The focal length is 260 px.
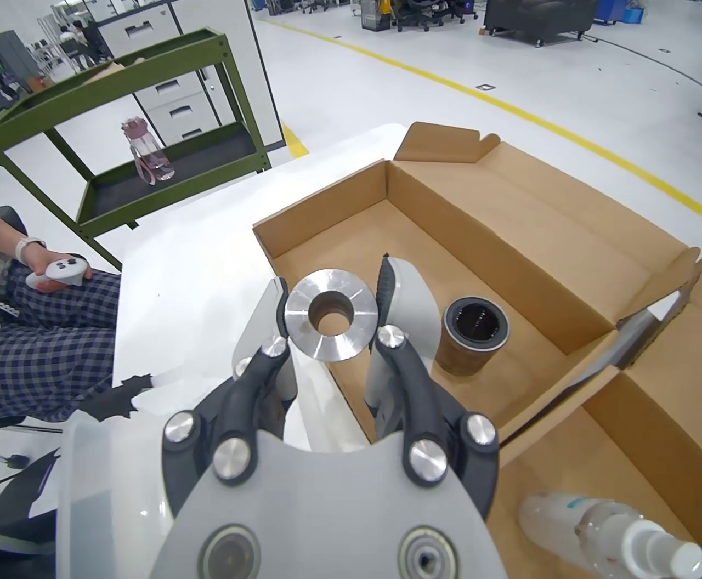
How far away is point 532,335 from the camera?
260 mm

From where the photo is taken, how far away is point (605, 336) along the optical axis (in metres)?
0.192

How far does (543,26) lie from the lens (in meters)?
2.252

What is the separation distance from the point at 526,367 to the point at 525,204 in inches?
8.92

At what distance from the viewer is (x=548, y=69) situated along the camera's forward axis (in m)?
2.041

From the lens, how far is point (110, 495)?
24.4 centimetres

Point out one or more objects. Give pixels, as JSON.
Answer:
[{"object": "thick steel ring", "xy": [351, 339]}, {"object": "dark cylindrical sleeve", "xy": [473, 334]}]

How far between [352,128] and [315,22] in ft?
12.969

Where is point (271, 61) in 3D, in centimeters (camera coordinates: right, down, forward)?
(-84.7, -268.5, 317.2)

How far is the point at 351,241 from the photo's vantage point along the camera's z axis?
1.241ft

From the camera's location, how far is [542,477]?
19.6 cm

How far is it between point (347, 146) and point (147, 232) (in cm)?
41.9

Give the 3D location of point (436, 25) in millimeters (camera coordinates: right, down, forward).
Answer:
(1290, -3287, 3210)

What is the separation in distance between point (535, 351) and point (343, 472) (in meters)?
0.280

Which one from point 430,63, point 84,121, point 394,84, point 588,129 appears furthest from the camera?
point 84,121

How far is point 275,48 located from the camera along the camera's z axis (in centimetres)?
350.4

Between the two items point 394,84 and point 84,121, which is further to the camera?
point 84,121
